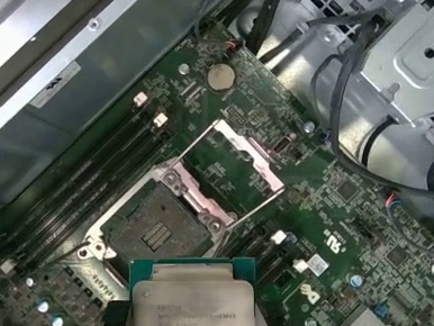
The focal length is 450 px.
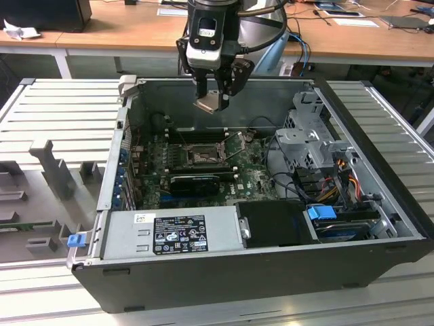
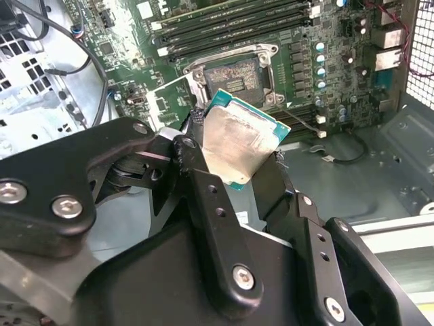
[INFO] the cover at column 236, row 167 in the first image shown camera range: 32.8cm
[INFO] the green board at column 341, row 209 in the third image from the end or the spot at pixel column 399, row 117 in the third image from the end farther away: the green board at column 341, row 209 in the third image from the end
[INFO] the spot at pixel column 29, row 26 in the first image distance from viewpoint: 34.3cm
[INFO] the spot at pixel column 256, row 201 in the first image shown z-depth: 32.9cm
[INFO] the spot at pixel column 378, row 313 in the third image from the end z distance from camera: 32.9cm
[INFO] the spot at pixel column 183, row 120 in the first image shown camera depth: 32.6cm
